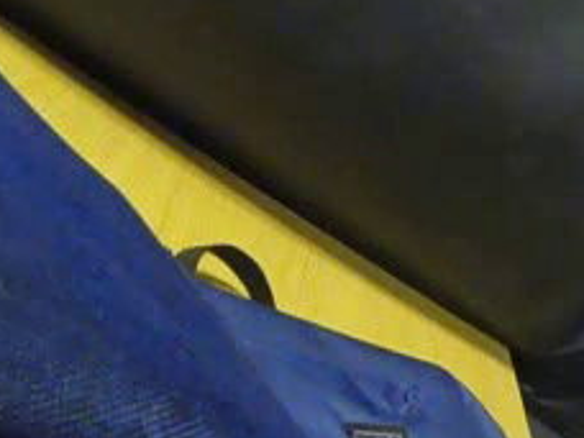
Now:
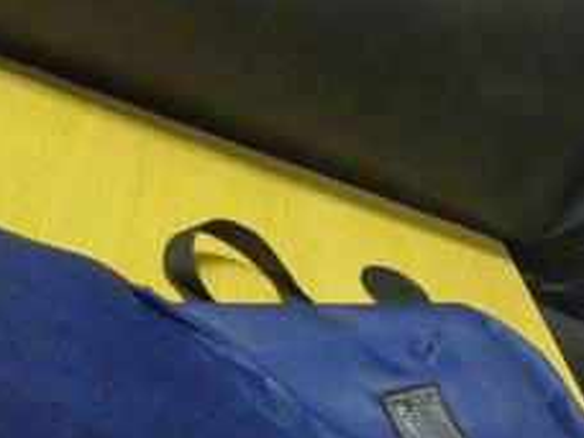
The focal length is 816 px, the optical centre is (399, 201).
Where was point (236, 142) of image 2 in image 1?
[271, 196]
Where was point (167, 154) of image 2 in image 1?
[201, 190]
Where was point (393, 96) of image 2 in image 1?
[432, 183]
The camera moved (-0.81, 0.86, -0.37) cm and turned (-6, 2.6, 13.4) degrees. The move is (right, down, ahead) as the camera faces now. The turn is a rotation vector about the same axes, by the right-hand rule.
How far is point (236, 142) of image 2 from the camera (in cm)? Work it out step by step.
In image 1: (271, 196)
Lens distortion: too large to triangulate
Estimated depth ≈ 56.0 cm
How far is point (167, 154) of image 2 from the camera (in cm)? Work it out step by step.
In image 1: (201, 190)
Lens distortion: too large to triangulate
Estimated depth ≈ 50.9 cm
